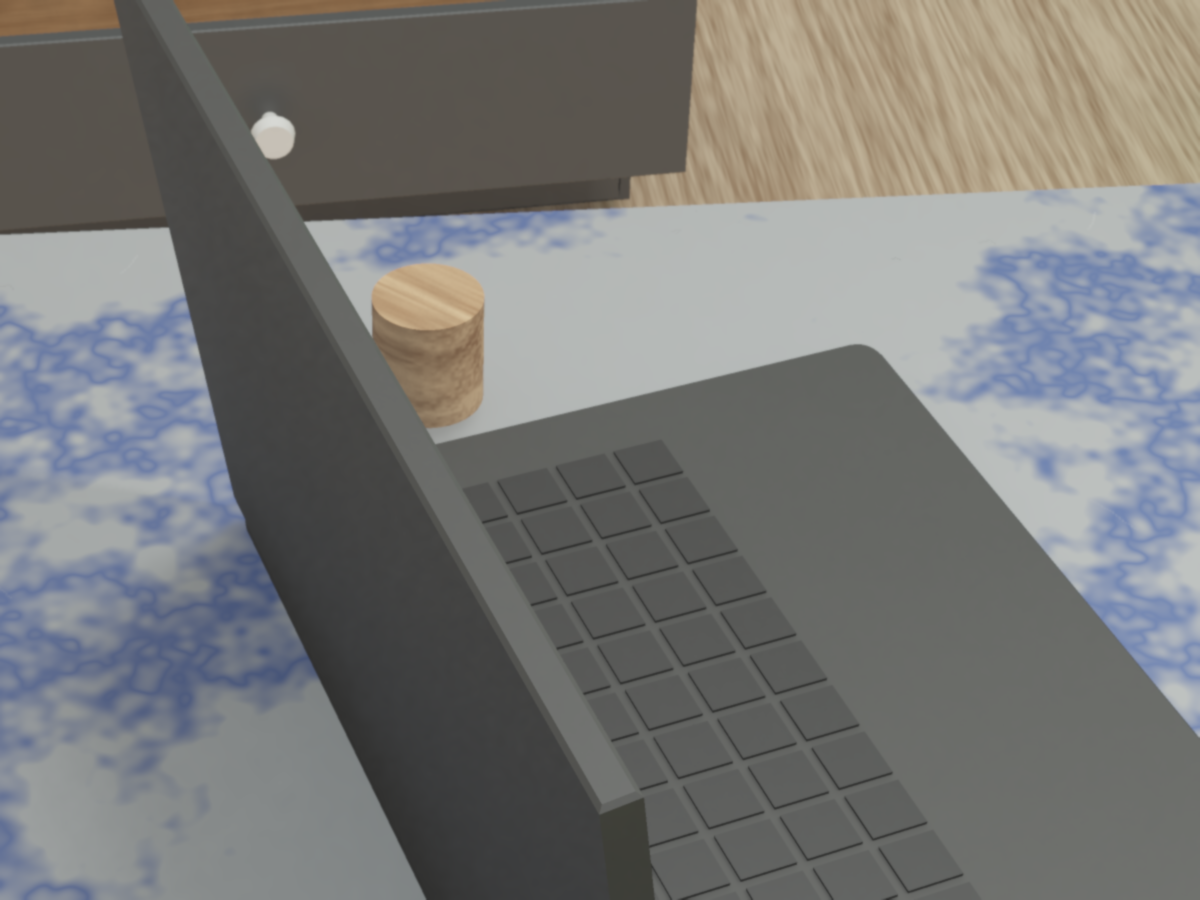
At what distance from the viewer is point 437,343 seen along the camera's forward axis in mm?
787

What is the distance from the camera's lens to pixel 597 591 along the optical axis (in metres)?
0.735

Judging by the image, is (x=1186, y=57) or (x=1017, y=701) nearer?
(x=1017, y=701)

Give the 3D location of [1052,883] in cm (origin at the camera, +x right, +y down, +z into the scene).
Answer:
(11.6, 11.1, 65.6)

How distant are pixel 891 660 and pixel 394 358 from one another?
185 millimetres

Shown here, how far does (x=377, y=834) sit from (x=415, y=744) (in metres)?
0.100

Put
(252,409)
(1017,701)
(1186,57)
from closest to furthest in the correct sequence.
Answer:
1. (252,409)
2. (1017,701)
3. (1186,57)

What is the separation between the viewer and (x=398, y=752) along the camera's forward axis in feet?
2.016

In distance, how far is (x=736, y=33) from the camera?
2189 mm

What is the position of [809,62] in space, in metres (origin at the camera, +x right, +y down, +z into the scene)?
(0.176, -0.325, 2.157)

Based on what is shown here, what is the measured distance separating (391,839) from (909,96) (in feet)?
5.019

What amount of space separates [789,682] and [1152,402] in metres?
0.194

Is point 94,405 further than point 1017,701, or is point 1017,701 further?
point 94,405

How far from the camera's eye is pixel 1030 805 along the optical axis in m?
0.677

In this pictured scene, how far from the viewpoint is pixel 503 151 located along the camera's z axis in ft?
5.562

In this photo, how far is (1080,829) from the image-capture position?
0.671 m

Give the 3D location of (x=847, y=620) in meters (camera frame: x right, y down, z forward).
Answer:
(0.070, 0.048, 0.729)

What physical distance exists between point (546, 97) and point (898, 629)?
3.268 ft

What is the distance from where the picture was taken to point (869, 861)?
25.93 inches

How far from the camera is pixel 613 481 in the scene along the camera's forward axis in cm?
77.1

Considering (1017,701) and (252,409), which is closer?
(252,409)

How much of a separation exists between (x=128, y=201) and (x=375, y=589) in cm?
114.2

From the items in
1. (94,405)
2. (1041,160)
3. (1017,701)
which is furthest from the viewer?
(1041,160)
